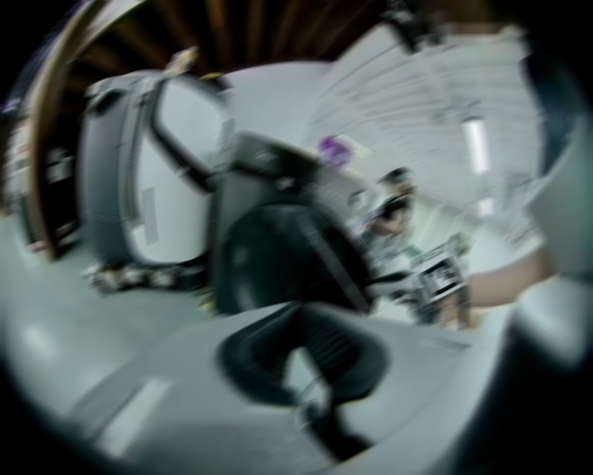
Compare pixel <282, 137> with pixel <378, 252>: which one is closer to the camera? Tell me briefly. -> Closer: pixel <378, 252>
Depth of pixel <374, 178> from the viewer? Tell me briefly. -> Roughly 535cm.
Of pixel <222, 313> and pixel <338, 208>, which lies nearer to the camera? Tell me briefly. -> It looks like pixel <338, 208> is nearer.
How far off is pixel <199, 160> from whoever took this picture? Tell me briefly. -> 46cm or so.
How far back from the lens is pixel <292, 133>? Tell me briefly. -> Somewhere near 154cm.
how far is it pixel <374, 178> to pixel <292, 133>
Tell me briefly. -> They're about 530cm apart.
